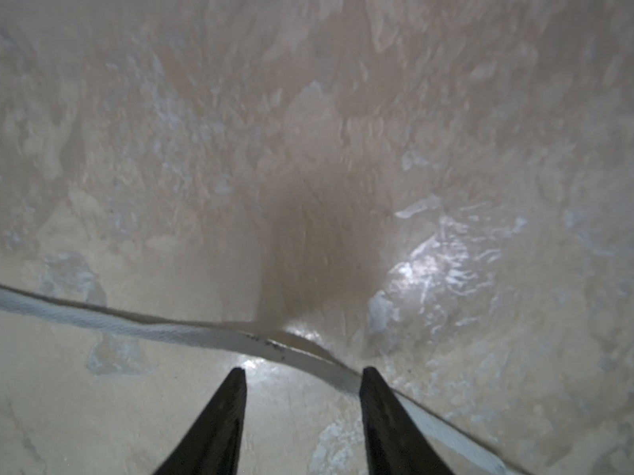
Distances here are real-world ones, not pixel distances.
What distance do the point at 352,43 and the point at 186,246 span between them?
84 millimetres

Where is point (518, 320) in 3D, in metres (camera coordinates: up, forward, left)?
(-0.027, 0.099, -0.072)

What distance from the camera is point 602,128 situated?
8.2 cm

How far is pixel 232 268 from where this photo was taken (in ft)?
0.325

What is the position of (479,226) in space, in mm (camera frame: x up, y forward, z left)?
(4, 91, -53)

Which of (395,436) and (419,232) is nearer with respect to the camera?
(395,436)

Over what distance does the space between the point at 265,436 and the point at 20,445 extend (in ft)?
0.431

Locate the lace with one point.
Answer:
(134, 323)

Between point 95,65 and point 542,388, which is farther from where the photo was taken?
point 542,388

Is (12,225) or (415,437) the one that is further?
(12,225)

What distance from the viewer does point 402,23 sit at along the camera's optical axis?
0.076 metres

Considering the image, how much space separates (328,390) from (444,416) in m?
0.048

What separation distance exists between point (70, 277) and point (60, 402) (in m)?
0.065

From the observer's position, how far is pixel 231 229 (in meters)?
0.095

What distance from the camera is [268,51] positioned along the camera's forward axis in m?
0.079

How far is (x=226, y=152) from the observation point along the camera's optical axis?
8.8 cm

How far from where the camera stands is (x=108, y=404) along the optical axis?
12.0cm

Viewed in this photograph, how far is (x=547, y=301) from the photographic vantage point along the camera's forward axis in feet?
0.318
